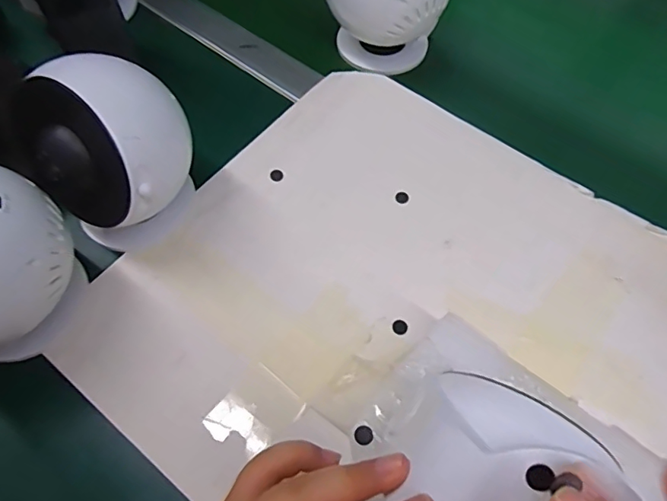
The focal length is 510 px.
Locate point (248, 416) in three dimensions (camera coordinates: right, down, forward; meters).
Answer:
(-0.053, 0.104, 0.317)

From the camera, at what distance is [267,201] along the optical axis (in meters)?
0.401

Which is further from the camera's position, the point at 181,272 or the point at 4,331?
the point at 181,272

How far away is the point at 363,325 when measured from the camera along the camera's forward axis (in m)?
0.344

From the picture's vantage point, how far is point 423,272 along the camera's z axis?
1.196 ft

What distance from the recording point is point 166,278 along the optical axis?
0.371 meters

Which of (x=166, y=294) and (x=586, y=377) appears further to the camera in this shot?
(x=166, y=294)

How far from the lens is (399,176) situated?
405 mm

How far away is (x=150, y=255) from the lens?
0.378m

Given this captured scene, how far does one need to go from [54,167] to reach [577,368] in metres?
0.358

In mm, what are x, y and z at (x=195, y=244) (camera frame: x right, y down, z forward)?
(-104, -5, 386)

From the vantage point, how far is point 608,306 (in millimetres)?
353

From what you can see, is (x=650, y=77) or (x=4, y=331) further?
(x=650, y=77)

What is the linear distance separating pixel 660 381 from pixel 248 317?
0.279 metres

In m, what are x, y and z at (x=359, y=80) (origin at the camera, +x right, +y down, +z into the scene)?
(0.023, -0.151, 0.448)

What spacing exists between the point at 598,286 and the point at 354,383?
0.190 meters

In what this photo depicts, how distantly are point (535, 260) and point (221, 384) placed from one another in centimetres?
23.5

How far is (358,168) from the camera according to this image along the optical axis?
41.3 cm

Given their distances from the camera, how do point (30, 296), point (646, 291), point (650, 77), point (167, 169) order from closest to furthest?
1. point (30, 296)
2. point (167, 169)
3. point (646, 291)
4. point (650, 77)

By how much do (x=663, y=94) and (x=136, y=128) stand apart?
1085 millimetres

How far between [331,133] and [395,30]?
0.098 metres

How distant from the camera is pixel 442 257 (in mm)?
370

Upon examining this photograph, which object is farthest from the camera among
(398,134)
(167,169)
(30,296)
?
(398,134)
